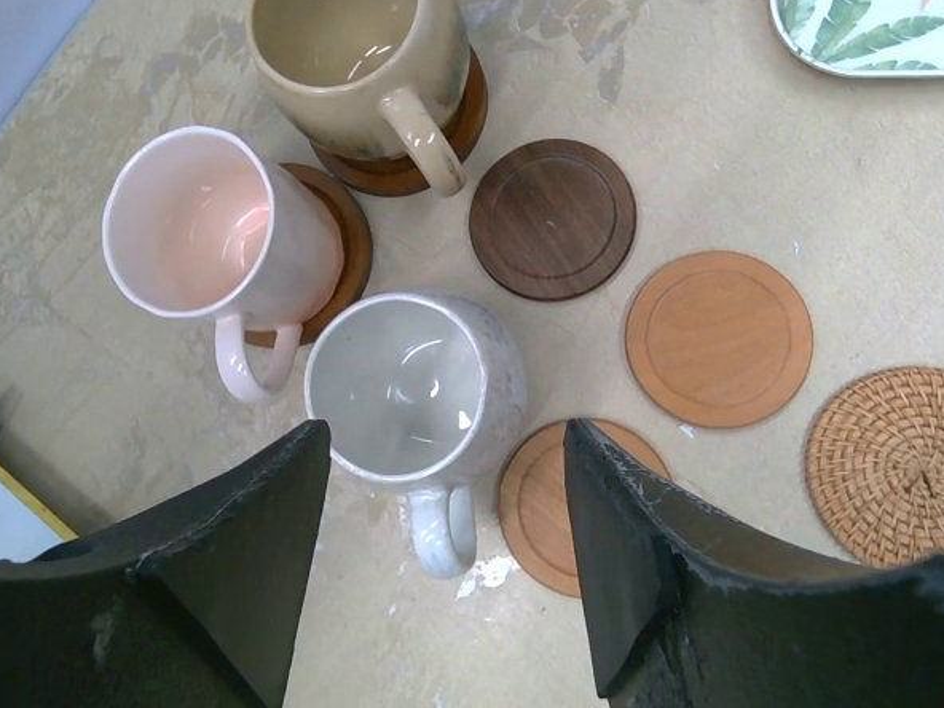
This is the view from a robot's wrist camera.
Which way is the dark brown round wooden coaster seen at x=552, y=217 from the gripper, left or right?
Right
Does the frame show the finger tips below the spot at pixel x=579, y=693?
No
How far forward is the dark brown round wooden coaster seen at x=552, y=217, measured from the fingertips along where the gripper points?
18.9 centimetres
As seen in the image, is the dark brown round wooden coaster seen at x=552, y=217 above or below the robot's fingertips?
Above
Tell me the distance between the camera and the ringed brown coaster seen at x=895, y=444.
29.1 centimetres
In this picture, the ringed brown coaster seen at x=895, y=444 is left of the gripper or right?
Right
